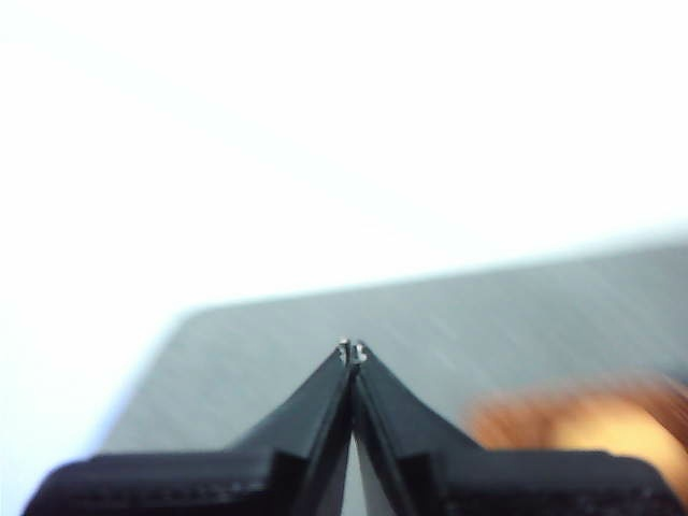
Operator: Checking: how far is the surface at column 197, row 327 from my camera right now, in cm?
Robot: around 77.8 centimetres
